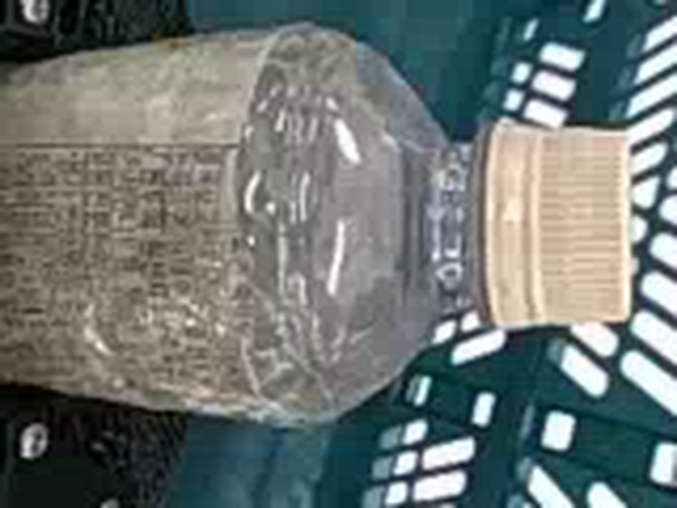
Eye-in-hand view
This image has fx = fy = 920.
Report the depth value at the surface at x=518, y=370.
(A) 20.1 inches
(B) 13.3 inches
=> B
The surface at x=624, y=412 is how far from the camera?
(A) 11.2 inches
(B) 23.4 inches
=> A
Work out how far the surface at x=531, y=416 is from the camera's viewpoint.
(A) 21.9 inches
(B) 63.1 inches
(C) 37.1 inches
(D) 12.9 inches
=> D
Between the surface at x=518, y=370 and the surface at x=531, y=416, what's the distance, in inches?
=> 0.8 inches
